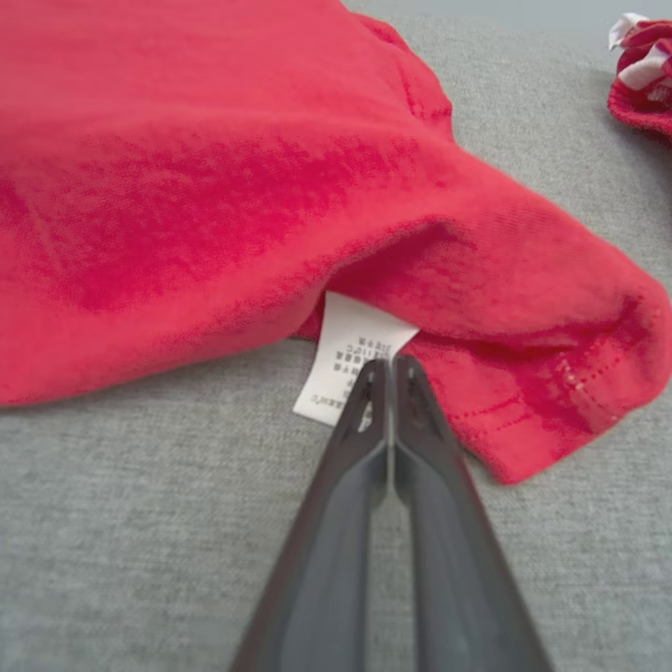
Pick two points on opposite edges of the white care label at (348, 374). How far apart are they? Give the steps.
Actual size ≈ 3.0 cm
Endpoints: (331, 424), (373, 307)
Size in the image = √((373 - 331)² + (424 - 307)²) = 124 px
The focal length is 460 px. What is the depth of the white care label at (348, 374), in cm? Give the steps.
Depth = focal length × actual size / size in the image = 460 × 3.0 / 124 = 11.1 cm
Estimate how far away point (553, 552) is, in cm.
9.8
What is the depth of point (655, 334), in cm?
10.1
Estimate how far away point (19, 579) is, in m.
0.082
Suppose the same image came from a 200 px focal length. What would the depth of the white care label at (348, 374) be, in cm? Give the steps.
Depth = focal length × actual size / size in the image = 200 × 3.0 / 124 = 4.8 cm
